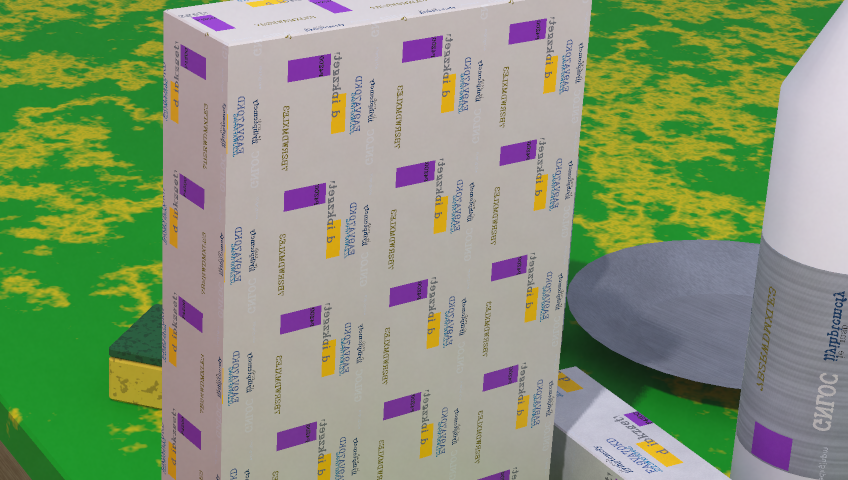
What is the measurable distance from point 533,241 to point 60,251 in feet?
1.518

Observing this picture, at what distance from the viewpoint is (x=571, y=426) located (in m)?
1.079

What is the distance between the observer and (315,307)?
92.3 centimetres

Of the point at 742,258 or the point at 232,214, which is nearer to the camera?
the point at 232,214

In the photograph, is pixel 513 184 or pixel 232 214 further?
pixel 513 184

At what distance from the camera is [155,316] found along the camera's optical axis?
118.5 cm

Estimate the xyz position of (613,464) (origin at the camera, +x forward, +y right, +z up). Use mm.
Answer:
(1043, 98, -116)

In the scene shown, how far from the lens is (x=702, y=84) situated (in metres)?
1.746

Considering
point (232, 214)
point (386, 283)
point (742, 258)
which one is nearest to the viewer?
point (232, 214)

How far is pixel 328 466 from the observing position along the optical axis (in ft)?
3.159

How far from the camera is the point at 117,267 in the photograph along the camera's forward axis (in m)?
1.328

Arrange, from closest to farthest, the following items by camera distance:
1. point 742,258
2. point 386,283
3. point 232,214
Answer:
point 232,214 → point 386,283 → point 742,258

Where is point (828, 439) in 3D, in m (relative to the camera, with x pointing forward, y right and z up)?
(1.028, 0.205, -0.101)

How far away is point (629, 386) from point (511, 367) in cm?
21.4

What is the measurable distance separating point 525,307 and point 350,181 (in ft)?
0.457

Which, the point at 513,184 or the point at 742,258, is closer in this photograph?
the point at 513,184

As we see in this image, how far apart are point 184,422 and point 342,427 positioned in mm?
75

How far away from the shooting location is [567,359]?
1.239 m

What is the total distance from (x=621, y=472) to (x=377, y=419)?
14.3 centimetres

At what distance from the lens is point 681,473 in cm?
103.8

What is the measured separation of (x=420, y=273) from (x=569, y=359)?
1.001 feet

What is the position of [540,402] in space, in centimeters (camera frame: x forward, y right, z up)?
(103.4, 5.9, -8.3)

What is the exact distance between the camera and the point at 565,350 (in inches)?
49.24
